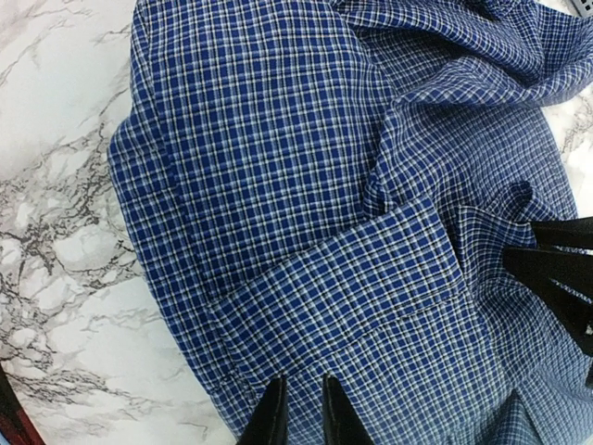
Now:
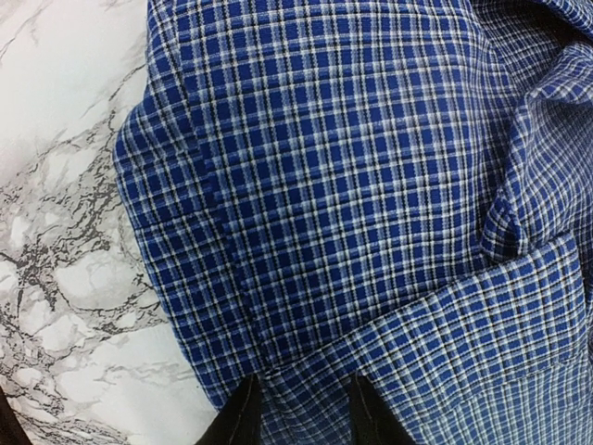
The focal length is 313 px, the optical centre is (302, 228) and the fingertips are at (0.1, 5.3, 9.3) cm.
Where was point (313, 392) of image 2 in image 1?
[243, 319]
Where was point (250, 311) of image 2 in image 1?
[197, 257]
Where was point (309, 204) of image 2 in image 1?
[235, 183]
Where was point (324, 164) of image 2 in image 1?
[245, 157]
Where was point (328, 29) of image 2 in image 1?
[247, 69]
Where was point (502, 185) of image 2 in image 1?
[374, 166]
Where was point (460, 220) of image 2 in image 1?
[343, 192]
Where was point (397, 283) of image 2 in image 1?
[301, 239]
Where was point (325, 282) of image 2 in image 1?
[248, 237]
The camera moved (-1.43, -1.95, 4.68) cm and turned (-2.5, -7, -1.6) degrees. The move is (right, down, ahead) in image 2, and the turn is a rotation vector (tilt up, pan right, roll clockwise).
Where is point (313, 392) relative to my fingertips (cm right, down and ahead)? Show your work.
Match in image 1: (243, 319)
Lens distortion: too large to triangulate
Depth by eye ≈ 9.5 cm
Right of the camera ≈ 0.4 cm
Down from the camera ≈ 5.5 cm
From the fingertips = (right, down, depth) - fingertips = (0.4, 5.5, 9.5) - (0.1, 5.3, 9.3) = (0.3, 0.2, 0.2) cm
Between the fingers? yes
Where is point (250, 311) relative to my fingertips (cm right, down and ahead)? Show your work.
Match in image 1: (197, 257)
Lens distortion: small
Without the rotation = (197, 257) rotated by (2.5, 7, 1.6) degrees = (238, 240)
Parallax in y = 240 - 311 = -71 px
Pixels from centre = 240 - 228 = 12 px
Depth = (focal length · move down - pixels from centre · move ahead) / parallax = (313 · (-1.95) - 12 · 4.68) / (-71) = (-610.35 - 56.16) / (-71) = -666.51 / (-71) = 9.4 cm
Right of the camera = (x - centre x) · depth / focal length = (250 - 302) · 9.4 / 313 = -1.6 cm
Down from the camera = (y - centre y) · depth / focal length = (311 - 228) · 9.4 / 313 = 2.5 cm
From the fingertips = (right, down, depth) - fingertips = (-1.6, 2.5, 9.4) - (0.1, 5.3, 9.3) = (-1.7, -2.8, 0.1) cm
Between the fingers? no
